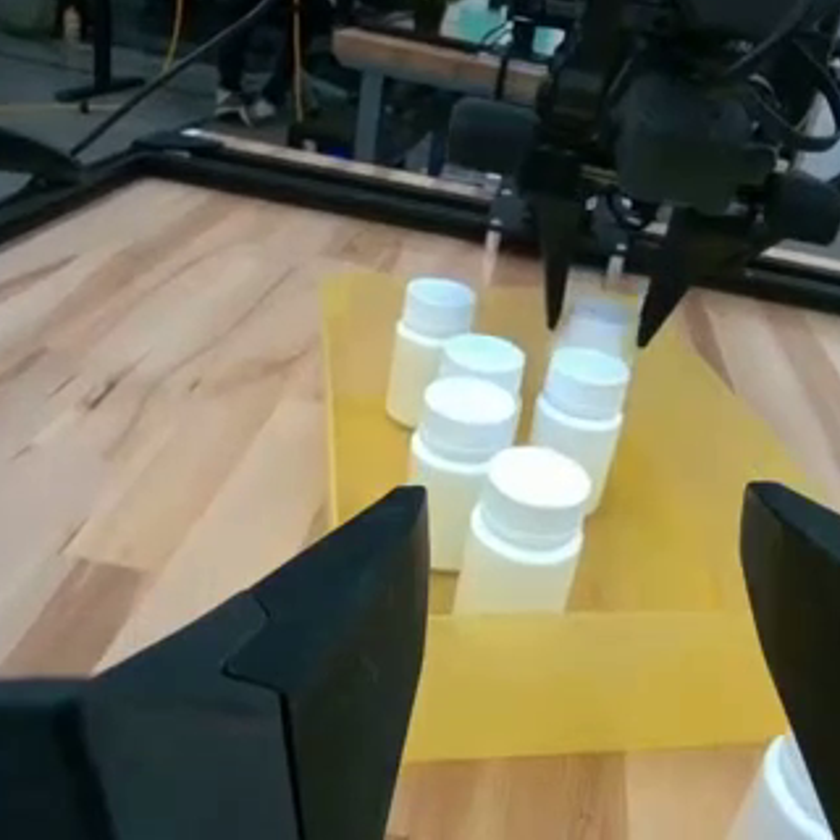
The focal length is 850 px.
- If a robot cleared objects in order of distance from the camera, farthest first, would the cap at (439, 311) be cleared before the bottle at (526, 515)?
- Yes.
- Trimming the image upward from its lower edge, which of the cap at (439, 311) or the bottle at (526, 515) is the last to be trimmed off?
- The cap.
